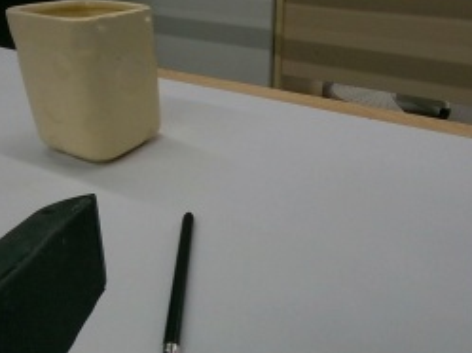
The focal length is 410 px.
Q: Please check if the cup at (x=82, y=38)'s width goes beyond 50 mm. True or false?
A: True
